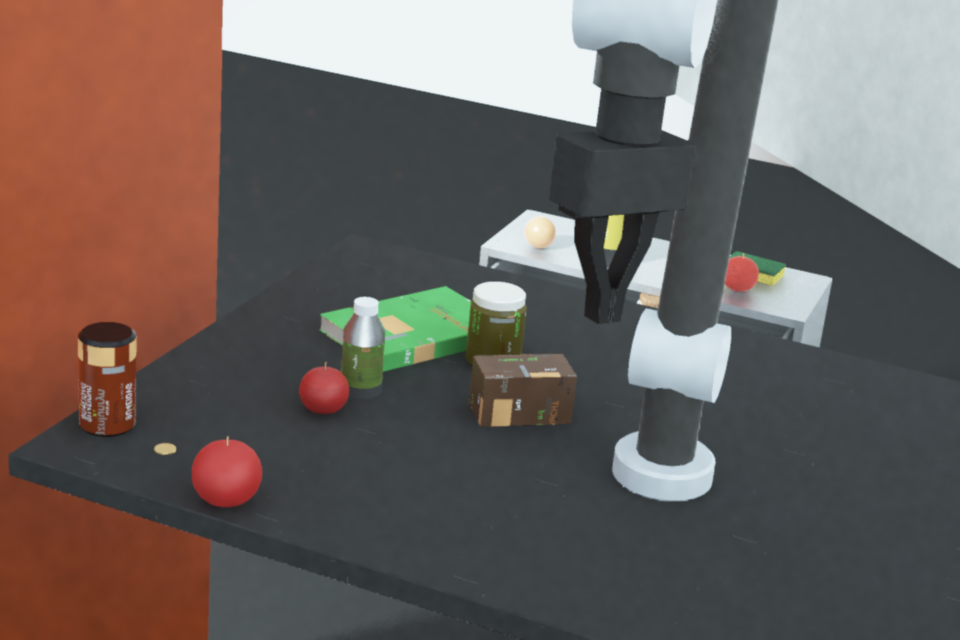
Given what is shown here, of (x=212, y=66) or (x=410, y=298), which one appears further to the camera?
(x=212, y=66)

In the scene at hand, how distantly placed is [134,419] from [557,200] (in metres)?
0.783

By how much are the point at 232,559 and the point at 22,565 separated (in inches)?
41.21

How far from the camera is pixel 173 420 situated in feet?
6.497

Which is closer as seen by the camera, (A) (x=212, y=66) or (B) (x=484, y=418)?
(B) (x=484, y=418)

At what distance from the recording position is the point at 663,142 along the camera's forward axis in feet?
4.482

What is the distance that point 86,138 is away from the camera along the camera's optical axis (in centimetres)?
230.5

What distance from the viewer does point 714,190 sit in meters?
1.814

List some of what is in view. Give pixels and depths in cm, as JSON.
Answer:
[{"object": "bottle", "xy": [363, 350], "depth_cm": 204.7}, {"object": "box", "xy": [522, 390], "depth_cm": 202.5}]

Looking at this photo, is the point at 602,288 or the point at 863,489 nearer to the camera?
the point at 602,288

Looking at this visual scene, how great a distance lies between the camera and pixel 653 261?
11.358ft

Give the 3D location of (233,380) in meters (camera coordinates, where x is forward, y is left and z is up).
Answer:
(2.092, 0.313, -0.077)

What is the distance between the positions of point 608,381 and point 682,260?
38.1 centimetres

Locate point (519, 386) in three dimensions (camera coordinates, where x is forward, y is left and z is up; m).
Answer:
(2.022, -0.049, -0.082)

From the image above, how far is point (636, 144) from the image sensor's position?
1.339 meters

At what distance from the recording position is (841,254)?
5.417m

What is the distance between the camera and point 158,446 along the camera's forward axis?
1915mm

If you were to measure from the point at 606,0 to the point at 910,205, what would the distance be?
452.9 cm
